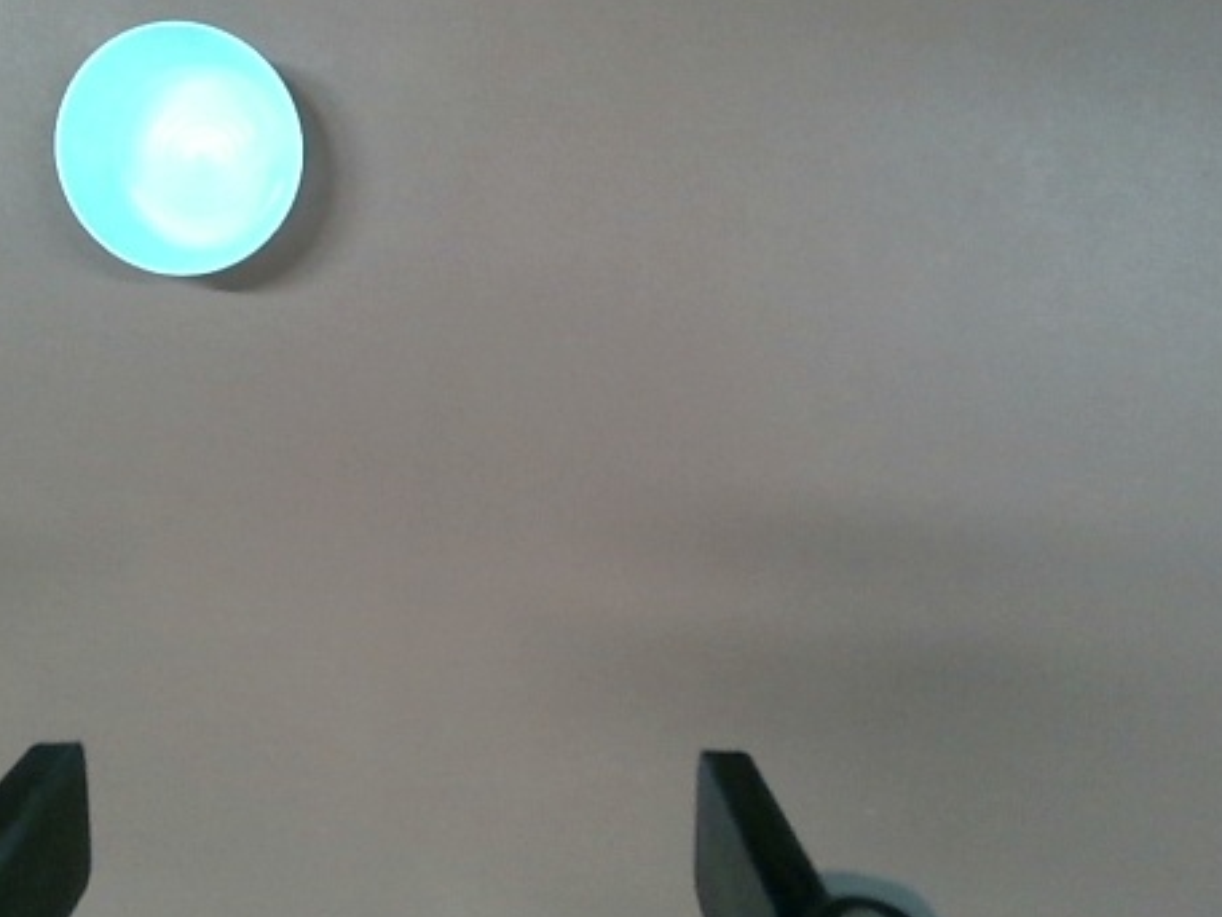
### For the blue bowl, is its width over 200 mm? (Y/N)
N

